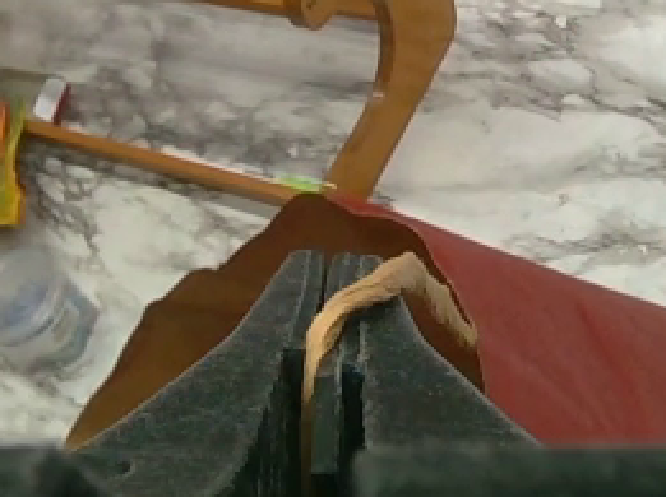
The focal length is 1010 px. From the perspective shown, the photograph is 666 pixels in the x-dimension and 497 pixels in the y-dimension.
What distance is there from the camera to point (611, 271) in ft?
1.844

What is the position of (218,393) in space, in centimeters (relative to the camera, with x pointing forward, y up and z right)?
(9.3, -1.3, -1.0)

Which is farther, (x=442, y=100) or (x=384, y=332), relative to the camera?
(x=442, y=100)

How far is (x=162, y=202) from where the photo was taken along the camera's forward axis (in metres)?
0.681

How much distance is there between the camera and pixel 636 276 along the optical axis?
556 millimetres

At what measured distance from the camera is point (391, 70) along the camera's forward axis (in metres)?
0.619

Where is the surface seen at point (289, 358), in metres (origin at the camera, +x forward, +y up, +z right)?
(0.102, -0.011, -0.004)

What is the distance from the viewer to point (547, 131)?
2.059 feet

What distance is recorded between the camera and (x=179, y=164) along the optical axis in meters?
0.663

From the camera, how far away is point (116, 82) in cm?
76.0

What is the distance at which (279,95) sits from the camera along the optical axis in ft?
2.319

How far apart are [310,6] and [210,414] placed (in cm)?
45.4

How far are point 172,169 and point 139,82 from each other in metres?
0.117

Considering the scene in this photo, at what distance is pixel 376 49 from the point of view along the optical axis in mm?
704

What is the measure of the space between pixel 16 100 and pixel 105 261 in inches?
6.50

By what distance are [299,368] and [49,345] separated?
0.536 m

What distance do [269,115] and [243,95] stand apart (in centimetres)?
3.1

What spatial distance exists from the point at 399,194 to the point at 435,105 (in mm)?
75

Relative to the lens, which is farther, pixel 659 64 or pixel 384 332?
pixel 659 64

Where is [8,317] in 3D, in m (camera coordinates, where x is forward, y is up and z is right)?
(0.600, -0.039, -0.188)
